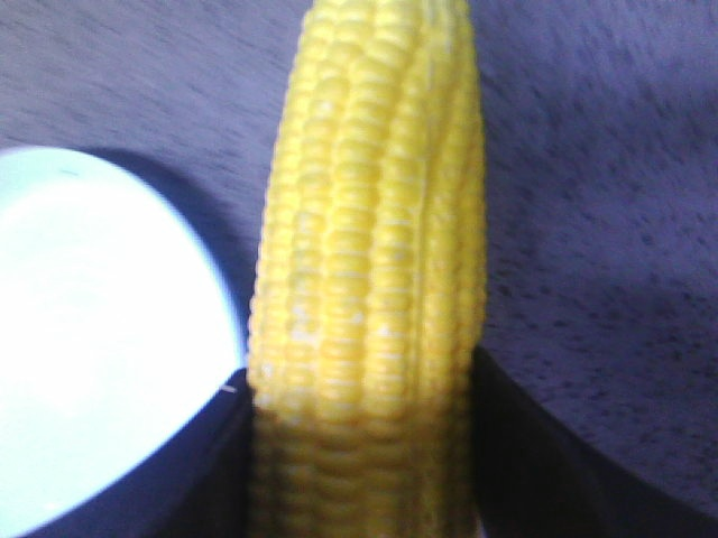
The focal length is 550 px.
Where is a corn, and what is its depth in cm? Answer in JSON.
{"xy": [367, 303], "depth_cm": 9.2}
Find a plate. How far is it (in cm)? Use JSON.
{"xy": [120, 341], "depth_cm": 21.8}
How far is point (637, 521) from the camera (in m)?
0.06
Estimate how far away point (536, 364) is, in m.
0.17
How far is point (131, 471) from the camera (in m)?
0.07
